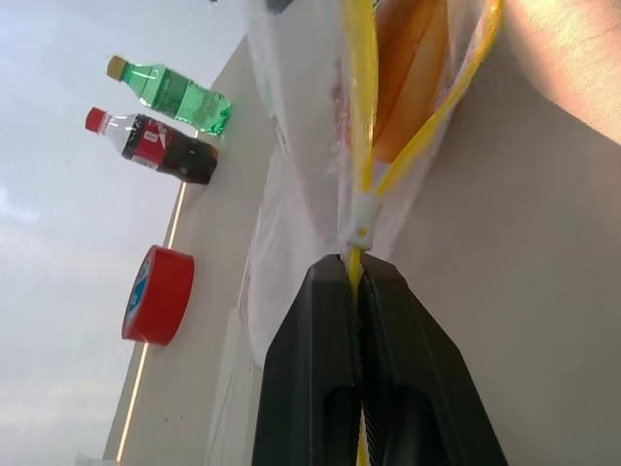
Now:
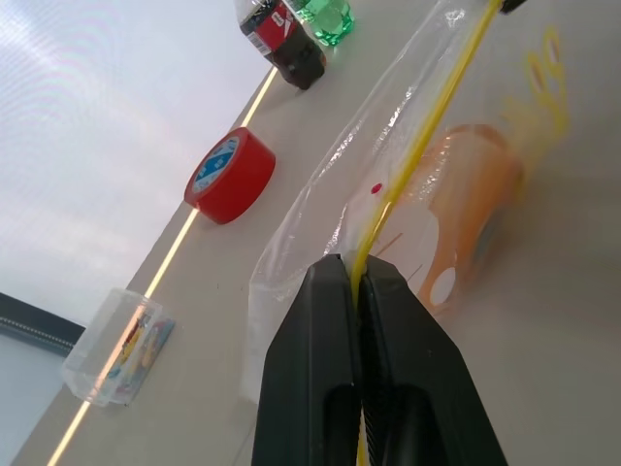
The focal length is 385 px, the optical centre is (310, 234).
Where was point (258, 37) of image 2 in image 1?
[141, 157]
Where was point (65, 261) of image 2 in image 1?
[50, 428]
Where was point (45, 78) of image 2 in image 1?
out of view
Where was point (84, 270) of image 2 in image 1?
[74, 428]
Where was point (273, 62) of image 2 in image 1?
[166, 172]
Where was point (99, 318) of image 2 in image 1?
out of view
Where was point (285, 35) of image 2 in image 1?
[164, 146]
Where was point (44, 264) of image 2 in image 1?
[28, 441]
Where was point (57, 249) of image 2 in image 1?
[38, 419]
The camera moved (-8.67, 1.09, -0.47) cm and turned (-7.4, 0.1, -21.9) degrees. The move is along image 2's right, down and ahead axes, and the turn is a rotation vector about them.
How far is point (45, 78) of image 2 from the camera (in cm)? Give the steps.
In image 1: out of view, so can't triangulate
Estimated depth: about 64.1 cm
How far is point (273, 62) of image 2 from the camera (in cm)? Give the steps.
In image 1: (166, 172)
Lens distortion: small
Corrected for the turn = (166, 172) rotated by (7.4, -0.1, 21.9) degrees = (204, 69)
Disparity in x = 204 - 273 = -69 px
Pixels from centre = 204 - 310 = -106 px
Depth = (focal length * move right - pixels from centre * move ahead) / disparity = (385 * (-8.67) - (-106) * (-0.47)) / (-69) = (-3337.95 - 49.82) / (-69) = -3387.77 / (-69) = 49.1 cm
